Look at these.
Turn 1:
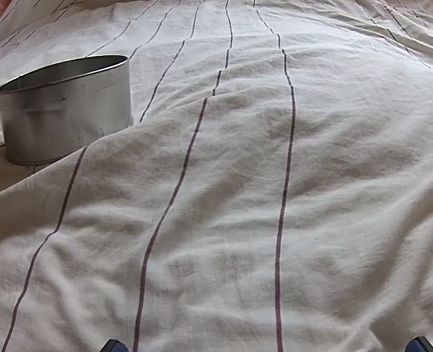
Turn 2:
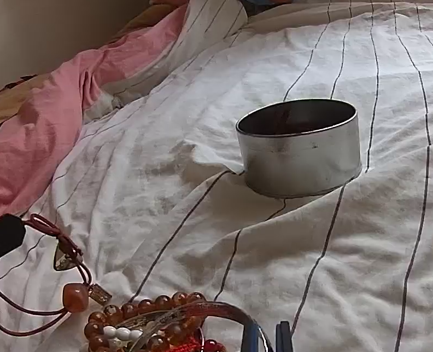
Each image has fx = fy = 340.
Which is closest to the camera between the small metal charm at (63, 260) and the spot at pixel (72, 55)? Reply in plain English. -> It's the small metal charm at (63, 260).
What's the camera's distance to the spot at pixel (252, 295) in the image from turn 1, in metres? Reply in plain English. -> Approximately 0.115 m.
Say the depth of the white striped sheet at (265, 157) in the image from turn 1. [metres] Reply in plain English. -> Estimated at 0.175 m.
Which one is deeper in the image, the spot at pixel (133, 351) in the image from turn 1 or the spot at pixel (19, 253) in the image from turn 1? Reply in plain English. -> The spot at pixel (19, 253) in the image from turn 1 is farther.
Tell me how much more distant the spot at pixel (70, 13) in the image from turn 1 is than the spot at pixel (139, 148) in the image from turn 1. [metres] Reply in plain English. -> I'd say 0.502 m.
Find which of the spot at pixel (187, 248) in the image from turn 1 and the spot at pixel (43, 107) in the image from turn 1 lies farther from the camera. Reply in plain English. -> I'd go with the spot at pixel (43, 107) in the image from turn 1.
